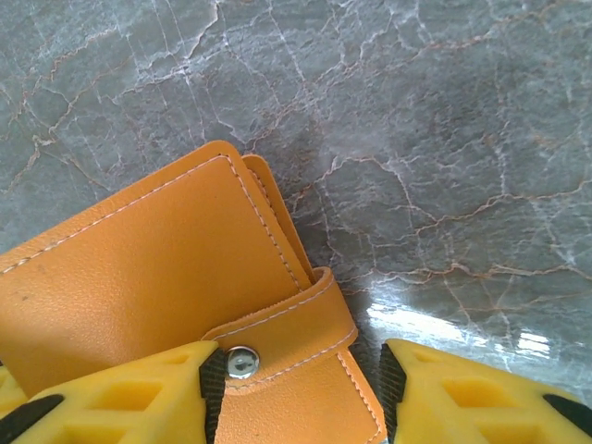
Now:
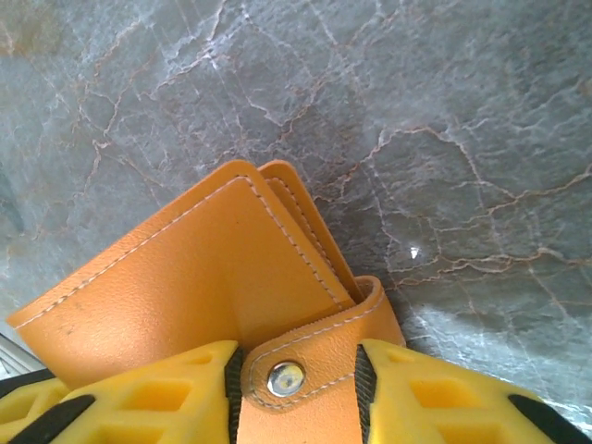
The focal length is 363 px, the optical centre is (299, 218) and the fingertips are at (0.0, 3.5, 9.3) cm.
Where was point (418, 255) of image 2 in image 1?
[356, 268]
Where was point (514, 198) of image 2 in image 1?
[436, 221]
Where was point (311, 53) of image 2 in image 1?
[281, 84]
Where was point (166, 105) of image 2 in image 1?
[129, 111]
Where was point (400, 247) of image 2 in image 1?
[341, 260]
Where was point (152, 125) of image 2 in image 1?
[109, 128]
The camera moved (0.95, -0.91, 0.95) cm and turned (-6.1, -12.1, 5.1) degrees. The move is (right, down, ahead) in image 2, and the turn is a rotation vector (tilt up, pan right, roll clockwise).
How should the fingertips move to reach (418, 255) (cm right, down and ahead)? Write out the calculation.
Same point in image 1: (356, 268)
Lens distortion: small
Corrected for the turn = (356, 268) rotated by (6.1, 12.1, -5.1) degrees = (440, 222)
Disparity in y = 222 - 255 = -33 px
Pixels from centre = 222 - 218 = 4 px
Depth = (focal length · move down - pixels from centre · move ahead) / disparity = (363 · (-0.91) - 4 · 0.95) / (-33) = (-330.33 - 3.8) / (-33) = -334.13 / (-33) = 10.1 cm
Right of the camera = (x - centre x) · depth / focal length = (418 - 299) · 10.1 / 363 = 3.3 cm
Down from the camera = (y - centre y) · depth / focal length = (255 - 218) · 10.1 / 363 = 1.0 cm
Offset = (right, down, depth) - fingertips = (3.3, 1.0, 10.1) - (0.0, 3.5, 9.3) = (3.3, -2.5, 0.8) cm
Between the fingers? no
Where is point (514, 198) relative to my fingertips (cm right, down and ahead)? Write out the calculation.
Same point in image 1: (436, 221)
Lens distortion: small
Corrected for the turn = (436, 221) rotated by (6.1, 12.1, -5.1) degrees = (532, 163)
Disparity in y = 163 - 198 = -35 px
Pixels from centre = 163 - 218 = -55 px
Depth = (focal length · move down - pixels from centre · move ahead) / disparity = (363 · (-0.91) - (-55) · 0.95) / (-35) = (-330.33 - (-52.25)) / (-35) = -278.08 / (-35) = 7.9 cm
Right of the camera = (x - centre x) · depth / focal length = (514 - 299) · 7.9 / 363 = 4.7 cm
Down from the camera = (y - centre y) · depth / focal length = (198 - 218) · 7.9 / 363 = -0.4 cm
Offset = (right, down, depth) - fingertips = (4.7, -0.4, 7.9) - (0.0, 3.5, 9.3) = (4.7, -3.9, -1.4) cm
Between the fingers? no
